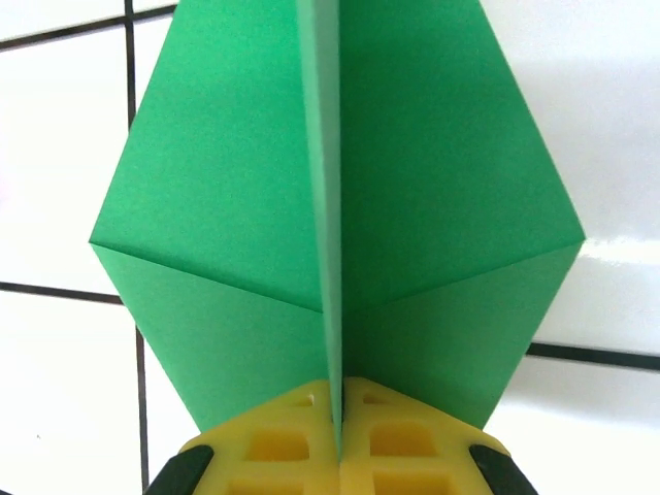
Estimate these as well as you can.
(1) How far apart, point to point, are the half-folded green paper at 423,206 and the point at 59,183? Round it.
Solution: approximately 0.15 meters
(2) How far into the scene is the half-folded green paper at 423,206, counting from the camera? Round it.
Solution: approximately 0.07 meters
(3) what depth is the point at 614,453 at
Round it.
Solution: approximately 0.10 meters
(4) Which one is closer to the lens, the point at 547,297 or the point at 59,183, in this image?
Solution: the point at 547,297
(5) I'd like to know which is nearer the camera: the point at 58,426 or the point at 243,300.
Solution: the point at 243,300
